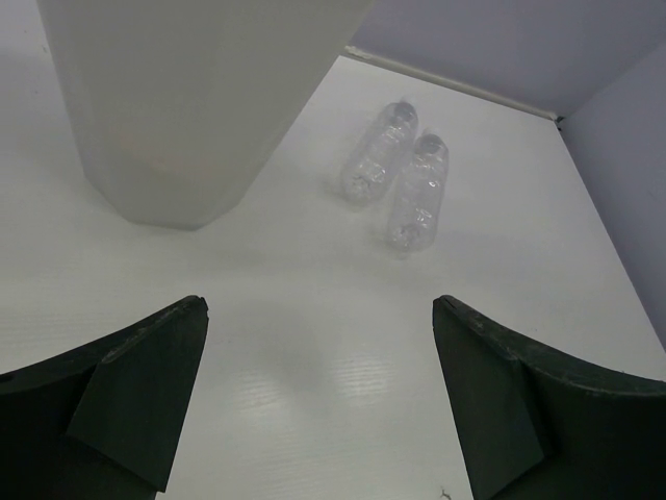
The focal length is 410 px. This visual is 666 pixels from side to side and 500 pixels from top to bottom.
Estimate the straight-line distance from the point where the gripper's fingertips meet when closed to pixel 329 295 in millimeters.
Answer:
296

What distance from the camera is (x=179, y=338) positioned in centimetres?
12.3

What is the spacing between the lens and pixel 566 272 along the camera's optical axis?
661 millimetres

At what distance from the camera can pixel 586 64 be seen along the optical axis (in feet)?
2.62

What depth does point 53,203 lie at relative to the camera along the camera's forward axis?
0.36m

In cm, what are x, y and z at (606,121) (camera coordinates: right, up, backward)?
(57.6, 28.6, -85.8)

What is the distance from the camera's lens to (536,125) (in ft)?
2.76

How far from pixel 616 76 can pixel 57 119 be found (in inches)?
39.34

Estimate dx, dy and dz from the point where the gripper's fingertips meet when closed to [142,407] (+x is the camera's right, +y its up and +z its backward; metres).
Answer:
(-0.042, -0.021, 0.050)

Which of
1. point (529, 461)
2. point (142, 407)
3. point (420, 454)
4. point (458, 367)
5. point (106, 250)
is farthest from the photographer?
point (420, 454)

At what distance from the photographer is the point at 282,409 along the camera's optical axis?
0.37 m

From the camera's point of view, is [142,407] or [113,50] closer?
[142,407]

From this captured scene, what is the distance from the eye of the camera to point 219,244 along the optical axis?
0.41 metres

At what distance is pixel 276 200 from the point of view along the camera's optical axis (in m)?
0.47

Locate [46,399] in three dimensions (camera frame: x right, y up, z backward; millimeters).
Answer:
(-48, -24, -67)

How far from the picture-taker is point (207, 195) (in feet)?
1.14

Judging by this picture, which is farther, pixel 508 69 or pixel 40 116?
pixel 508 69

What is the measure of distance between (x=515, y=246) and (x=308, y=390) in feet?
1.36

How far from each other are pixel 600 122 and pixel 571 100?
0.08 metres

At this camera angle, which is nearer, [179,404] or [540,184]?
[179,404]

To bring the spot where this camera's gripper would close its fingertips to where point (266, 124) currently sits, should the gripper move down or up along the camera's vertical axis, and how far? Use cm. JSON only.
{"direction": "up", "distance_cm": 10.6}

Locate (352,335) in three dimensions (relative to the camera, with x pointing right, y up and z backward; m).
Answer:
(0.017, -0.085, -0.435)

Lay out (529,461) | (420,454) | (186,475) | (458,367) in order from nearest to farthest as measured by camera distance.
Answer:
(529,461)
(458,367)
(186,475)
(420,454)

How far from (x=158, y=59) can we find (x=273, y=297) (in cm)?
25.4

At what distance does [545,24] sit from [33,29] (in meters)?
0.76

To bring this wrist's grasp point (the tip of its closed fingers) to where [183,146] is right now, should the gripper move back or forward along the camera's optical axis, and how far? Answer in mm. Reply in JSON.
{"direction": "forward", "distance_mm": 124}

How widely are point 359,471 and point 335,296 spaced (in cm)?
17.3
